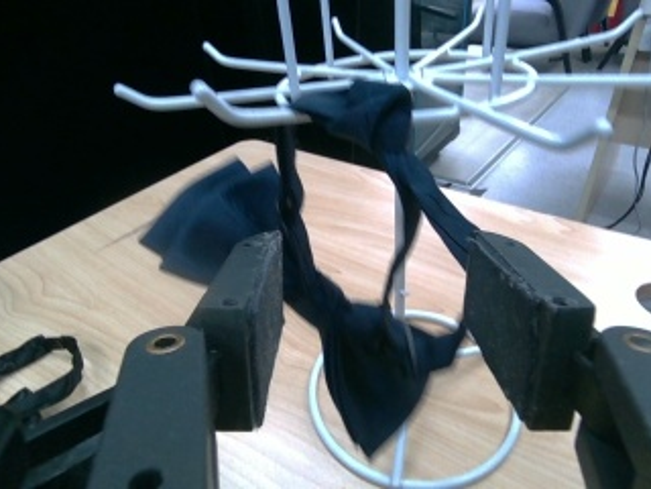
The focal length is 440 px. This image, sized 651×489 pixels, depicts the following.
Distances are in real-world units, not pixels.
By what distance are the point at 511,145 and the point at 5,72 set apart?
190.4 cm

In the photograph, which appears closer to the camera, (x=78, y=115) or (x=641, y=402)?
(x=641, y=402)

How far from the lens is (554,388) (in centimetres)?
7.3

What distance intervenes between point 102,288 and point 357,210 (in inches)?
10.13

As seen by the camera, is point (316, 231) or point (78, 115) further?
point (78, 115)

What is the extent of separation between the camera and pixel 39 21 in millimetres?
877

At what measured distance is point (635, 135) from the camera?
1.236 metres

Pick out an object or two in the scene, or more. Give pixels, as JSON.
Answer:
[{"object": "hanging bow tie", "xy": [369, 357]}]

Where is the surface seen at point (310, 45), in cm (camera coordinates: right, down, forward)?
(-4.4, -59.0, 131.2)

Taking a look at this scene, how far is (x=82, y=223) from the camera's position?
1.645 ft

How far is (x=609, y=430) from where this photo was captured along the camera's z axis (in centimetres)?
6.3

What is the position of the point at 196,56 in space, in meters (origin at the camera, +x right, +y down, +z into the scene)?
(-0.346, -0.507, 1.197)

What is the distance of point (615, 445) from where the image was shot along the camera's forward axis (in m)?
0.063

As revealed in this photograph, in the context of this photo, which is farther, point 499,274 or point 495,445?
point 495,445

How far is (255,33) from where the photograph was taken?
1.303m

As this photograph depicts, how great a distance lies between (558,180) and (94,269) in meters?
1.793

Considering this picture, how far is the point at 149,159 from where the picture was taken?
3.824 feet
